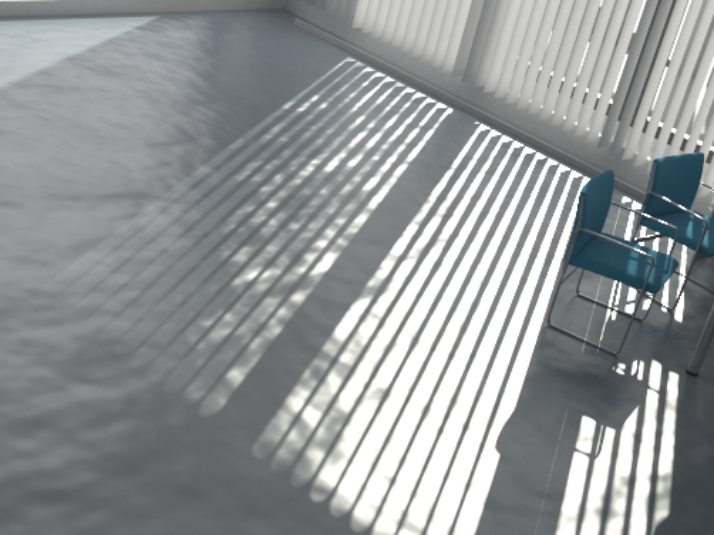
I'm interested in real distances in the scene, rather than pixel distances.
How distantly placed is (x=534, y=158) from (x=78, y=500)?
5.02m

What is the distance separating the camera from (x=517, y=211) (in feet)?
24.6

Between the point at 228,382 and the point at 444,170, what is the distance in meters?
3.19

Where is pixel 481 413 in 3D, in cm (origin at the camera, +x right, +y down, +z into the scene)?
(52, 61, 527)

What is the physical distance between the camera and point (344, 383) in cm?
524

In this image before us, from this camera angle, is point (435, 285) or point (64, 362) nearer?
point (64, 362)

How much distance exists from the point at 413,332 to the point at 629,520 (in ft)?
4.74

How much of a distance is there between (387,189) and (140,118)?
4.85 ft

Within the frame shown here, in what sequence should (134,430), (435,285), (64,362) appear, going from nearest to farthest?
1. (134,430)
2. (64,362)
3. (435,285)

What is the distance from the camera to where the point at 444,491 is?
4.69 meters

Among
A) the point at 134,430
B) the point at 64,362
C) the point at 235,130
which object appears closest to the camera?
the point at 134,430

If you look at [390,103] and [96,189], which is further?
[390,103]

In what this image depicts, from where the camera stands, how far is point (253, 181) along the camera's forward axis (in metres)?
6.96

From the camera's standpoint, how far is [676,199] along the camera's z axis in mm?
6950

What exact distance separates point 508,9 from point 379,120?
4.14 feet

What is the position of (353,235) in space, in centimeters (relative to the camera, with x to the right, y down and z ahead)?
(-2, -17, 662)

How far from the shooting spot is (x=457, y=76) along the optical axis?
921cm

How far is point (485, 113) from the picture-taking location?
897 centimetres

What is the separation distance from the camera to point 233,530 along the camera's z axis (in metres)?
4.21

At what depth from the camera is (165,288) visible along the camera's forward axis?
5.63 metres

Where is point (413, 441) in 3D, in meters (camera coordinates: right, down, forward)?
(0.22, 0.69, 4.95)

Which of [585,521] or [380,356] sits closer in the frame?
[585,521]

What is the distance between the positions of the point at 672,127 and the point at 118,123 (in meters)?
3.54
